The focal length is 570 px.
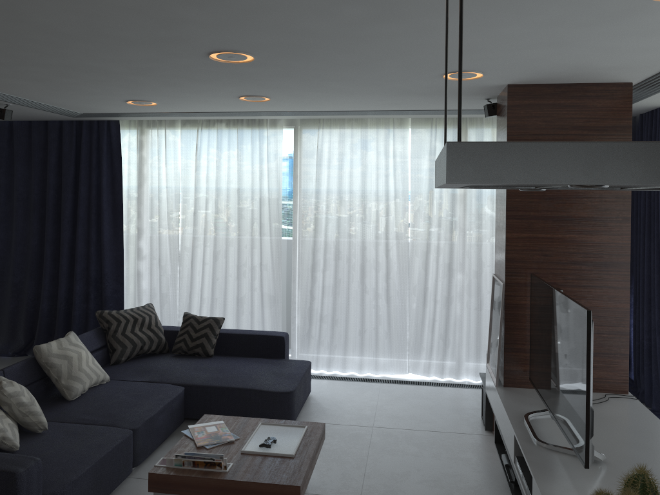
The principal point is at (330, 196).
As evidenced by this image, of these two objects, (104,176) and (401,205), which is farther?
(104,176)

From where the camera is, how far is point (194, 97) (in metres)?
4.51

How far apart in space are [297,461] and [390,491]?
28.9 inches

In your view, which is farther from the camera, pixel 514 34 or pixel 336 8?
pixel 514 34

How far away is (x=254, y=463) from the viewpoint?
306cm

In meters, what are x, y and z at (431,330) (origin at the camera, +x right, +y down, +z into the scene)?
(0.99, 1.31, 5.57)

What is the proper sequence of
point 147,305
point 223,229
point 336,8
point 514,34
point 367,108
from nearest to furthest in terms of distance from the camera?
point 336,8 < point 514,34 < point 367,108 < point 147,305 < point 223,229

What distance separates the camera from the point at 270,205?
585 centimetres

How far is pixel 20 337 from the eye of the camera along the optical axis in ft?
20.3

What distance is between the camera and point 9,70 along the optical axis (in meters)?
3.62

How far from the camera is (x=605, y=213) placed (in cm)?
375

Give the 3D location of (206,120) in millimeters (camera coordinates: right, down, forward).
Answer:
(-1301, -806, 5999)

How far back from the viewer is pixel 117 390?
13.8 ft

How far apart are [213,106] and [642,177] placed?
4535 millimetres

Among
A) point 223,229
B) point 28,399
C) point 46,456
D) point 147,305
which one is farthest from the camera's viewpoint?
point 223,229

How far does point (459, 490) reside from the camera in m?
3.46

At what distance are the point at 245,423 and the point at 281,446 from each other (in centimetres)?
43

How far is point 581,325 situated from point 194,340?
3.53 metres

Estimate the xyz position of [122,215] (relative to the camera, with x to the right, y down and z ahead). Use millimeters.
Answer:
(-2197, 200, 6036)

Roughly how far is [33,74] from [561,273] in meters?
3.73

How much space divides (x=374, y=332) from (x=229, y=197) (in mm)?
2019

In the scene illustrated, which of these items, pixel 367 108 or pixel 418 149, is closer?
pixel 367 108

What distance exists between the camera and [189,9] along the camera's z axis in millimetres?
2385
